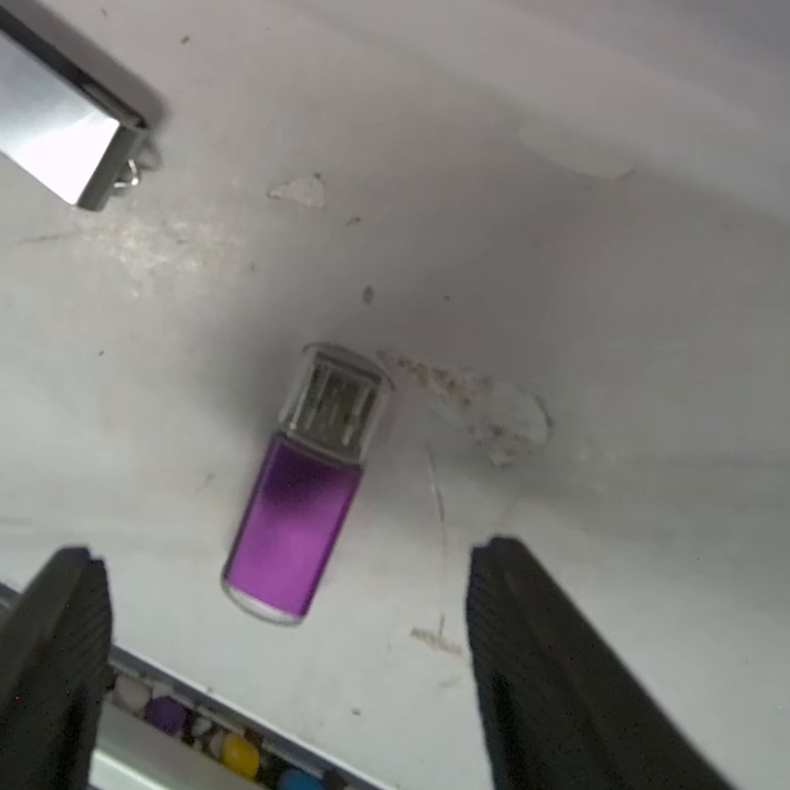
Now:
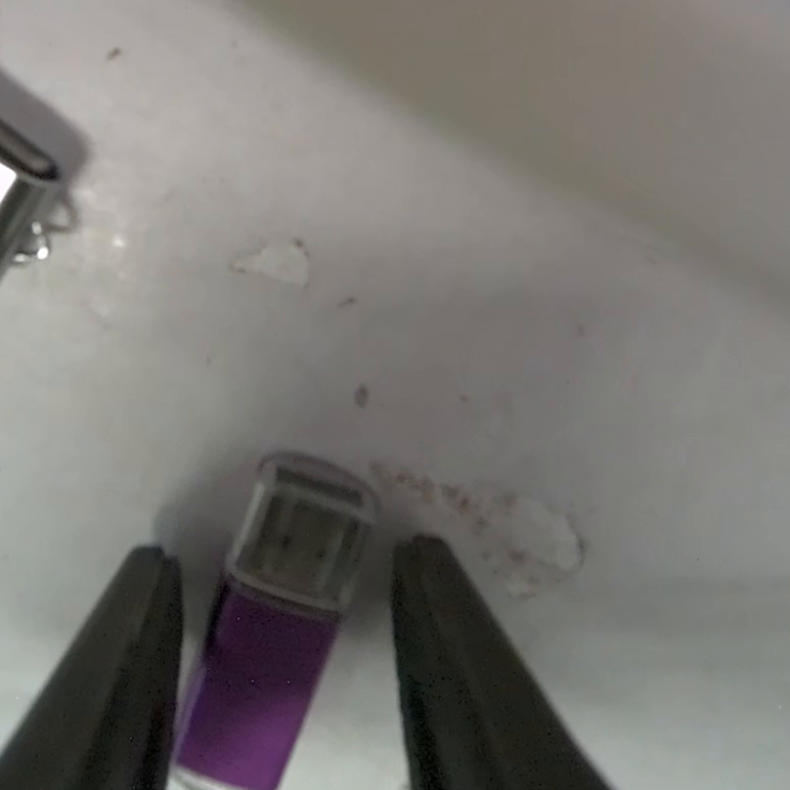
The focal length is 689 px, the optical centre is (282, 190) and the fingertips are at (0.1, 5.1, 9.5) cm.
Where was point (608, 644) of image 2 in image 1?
[578, 509]
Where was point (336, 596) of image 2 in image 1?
[357, 452]
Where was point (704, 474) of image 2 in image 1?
[647, 365]
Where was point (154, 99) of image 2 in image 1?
[212, 71]
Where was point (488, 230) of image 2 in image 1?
[464, 164]
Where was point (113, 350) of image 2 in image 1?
[184, 258]
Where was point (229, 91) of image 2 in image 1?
[265, 64]
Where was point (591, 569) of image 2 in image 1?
[558, 443]
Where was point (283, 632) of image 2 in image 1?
[316, 478]
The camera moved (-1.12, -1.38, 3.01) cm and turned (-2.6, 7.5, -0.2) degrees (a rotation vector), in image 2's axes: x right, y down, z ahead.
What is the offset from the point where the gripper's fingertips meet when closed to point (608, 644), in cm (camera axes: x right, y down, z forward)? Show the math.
Match in image 1: (578, 509)
Lens distortion: small
With the camera's turn undone = (578, 509) rotated by (2.6, -7.5, 0.2) degrees = (471, 459)
Parallax in y = 459 − 644 = -185 px
Pixels from centre = 459 − 190 = 269 px
Depth = (focal length × move down − pixels from centre × move ahead) / parallax = (689 × (-1.38) − 269 × 3.01) / (-185) = (-950.82 − 809.69) / (-185) = -1760.51 / (-185) = 9.5 cm
Right of the camera ≈ 4.5 cm
Down from the camera ≈ 5.9 cm
From the fingertips = (right, down, depth) − fingertips = (4.5, 5.9, 9.5) − (0.1, 5.1, 9.5) = (4.4, 0.8, 0.0) cm
Between the fingers? maybe
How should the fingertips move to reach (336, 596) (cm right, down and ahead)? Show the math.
Match in image 1: (357, 452)
Lens distortion: small
With the camera's turn undone = (357, 452) rotated by (2.6, -7.5, 0.2) degrees = (265, 416)
Parallax in y = 416 − 596 = -180 px
Pixels from centre = 416 − 190 = 226 px
Depth = (focal length × move down − pixels from centre × move ahead) / parallax = (689 × (-1.38) − 226 × 3.01) / (-180) = (-950.82 − 680.26) / (-180) = -1631.08 / (-180) = 9.1 cm
Right of the camera ≈ 0.7 cm
Down from the camera ≈ 5.0 cm
From the fingertips = (right, down, depth) − fingertips = (0.7, 5.0, 9.1) − (0.1, 5.1, 9.5) = (0.6, -0.1, -0.4) cm
Between the fingers? yes
